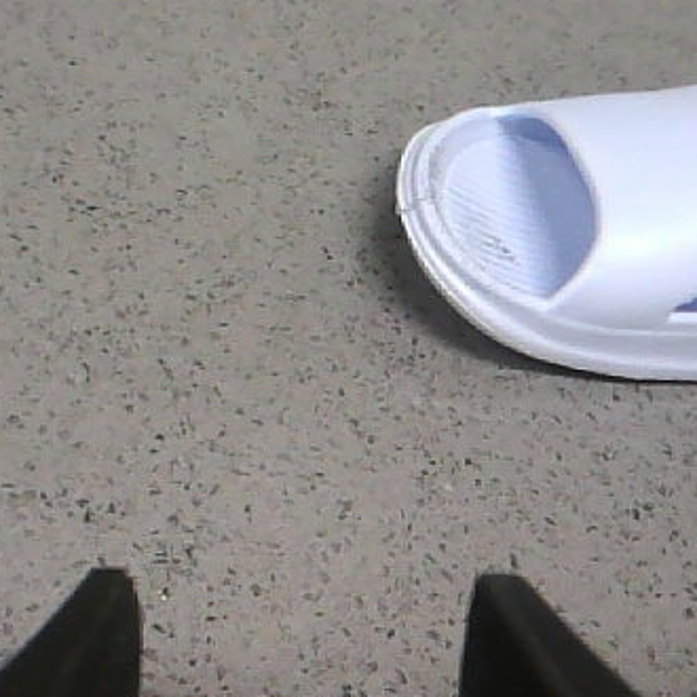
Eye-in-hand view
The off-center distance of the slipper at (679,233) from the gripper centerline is 0.101 m right.
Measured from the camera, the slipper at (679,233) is 0.280 m away.
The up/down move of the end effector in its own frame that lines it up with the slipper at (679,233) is 0.003 m up.
